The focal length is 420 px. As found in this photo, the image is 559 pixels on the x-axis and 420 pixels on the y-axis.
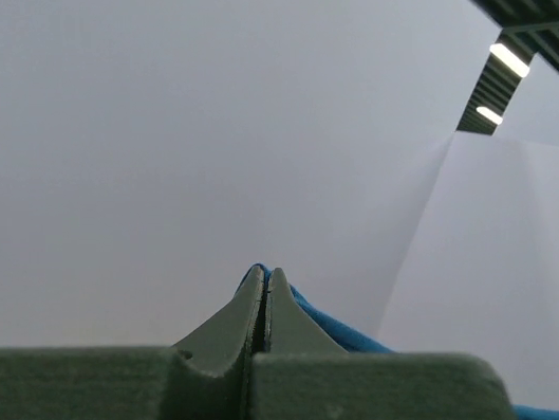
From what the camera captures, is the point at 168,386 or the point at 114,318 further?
the point at 114,318

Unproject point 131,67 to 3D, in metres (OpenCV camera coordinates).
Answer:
(-0.247, -0.238, 0.697)

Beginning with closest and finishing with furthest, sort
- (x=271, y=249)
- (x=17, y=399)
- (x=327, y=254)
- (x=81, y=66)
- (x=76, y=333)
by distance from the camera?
(x=17, y=399) → (x=81, y=66) → (x=76, y=333) → (x=271, y=249) → (x=327, y=254)

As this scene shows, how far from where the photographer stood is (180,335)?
2.917ft

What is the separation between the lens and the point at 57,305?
751 mm

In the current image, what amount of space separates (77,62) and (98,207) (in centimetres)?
24.1

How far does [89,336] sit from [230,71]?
57.5cm

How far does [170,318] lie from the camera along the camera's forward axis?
34.13 inches

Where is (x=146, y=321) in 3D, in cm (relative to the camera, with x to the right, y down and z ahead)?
(-27.2, 22.7, 84.1)

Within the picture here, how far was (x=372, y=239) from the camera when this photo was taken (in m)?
1.070

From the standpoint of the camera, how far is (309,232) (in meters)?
0.967

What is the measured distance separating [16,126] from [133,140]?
17.5cm

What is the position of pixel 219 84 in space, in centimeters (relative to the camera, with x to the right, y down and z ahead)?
(-11.1, -23.2, 77.2)

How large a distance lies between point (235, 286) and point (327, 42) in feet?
1.809

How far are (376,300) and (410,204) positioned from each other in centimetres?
28.3

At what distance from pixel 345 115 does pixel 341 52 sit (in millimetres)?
131

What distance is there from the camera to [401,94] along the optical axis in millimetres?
974

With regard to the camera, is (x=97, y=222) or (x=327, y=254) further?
(x=327, y=254)

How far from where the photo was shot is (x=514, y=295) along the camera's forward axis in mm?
903

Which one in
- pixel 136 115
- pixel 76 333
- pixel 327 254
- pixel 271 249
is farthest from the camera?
pixel 327 254

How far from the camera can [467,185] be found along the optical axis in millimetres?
1050

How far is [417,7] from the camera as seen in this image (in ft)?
3.048

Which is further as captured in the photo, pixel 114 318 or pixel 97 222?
pixel 114 318
